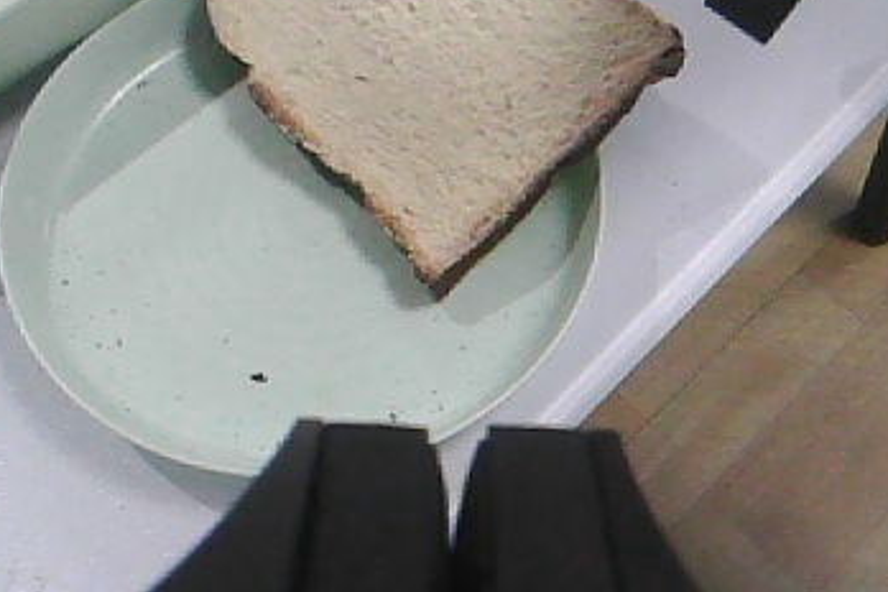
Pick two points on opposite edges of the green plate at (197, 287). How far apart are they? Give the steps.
True size ≈ 17.4 cm
Opposite edges: (17, 142), (525, 374)
Size in the image = sqrt((525 - 17)^2 + (374 - 142)^2) = 558 px
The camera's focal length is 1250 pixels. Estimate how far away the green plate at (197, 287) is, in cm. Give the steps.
Depth = focal length * true size / size in the image = 1250 * 17.4 / 558 = 39.0 cm
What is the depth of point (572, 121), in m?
0.381
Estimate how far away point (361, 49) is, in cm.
39.9
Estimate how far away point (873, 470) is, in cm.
116.9
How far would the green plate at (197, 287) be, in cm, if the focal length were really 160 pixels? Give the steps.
Depth = focal length * true size / size in the image = 160 * 17.4 / 558 = 5.0 cm
